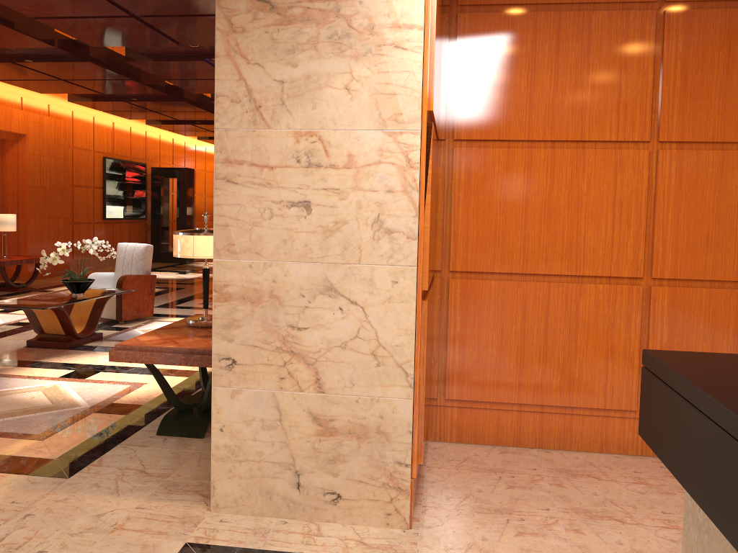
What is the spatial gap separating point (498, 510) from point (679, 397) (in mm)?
2193

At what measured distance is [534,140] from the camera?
12.6 feet

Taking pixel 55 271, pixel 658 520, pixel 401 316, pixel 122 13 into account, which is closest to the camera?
pixel 401 316

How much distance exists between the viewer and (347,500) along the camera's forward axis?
2925 millimetres

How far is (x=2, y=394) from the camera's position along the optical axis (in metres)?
4.79

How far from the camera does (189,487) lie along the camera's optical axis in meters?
3.28

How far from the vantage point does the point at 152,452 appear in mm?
3735

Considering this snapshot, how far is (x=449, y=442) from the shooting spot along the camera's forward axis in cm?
402

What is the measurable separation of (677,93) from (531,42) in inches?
35.0

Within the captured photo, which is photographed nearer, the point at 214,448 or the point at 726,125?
the point at 214,448

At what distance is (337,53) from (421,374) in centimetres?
148

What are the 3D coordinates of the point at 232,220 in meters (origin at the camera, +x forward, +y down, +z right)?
(2.92, -0.14, -0.63)

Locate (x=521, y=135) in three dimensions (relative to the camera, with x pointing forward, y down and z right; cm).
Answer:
(382, -69, 91)

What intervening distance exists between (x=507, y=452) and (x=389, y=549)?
1.38 m

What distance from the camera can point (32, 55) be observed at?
27.2 feet

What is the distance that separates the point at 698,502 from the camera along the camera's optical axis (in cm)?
106

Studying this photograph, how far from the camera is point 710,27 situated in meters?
3.64

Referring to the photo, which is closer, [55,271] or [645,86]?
[645,86]

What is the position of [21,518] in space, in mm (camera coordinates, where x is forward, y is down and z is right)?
(2910, 1221, -1584)

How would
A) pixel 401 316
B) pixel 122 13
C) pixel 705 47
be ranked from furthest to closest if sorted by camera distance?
pixel 122 13 → pixel 705 47 → pixel 401 316

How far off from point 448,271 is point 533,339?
0.66 m

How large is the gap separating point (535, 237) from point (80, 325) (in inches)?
203

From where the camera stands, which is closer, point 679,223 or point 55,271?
point 679,223
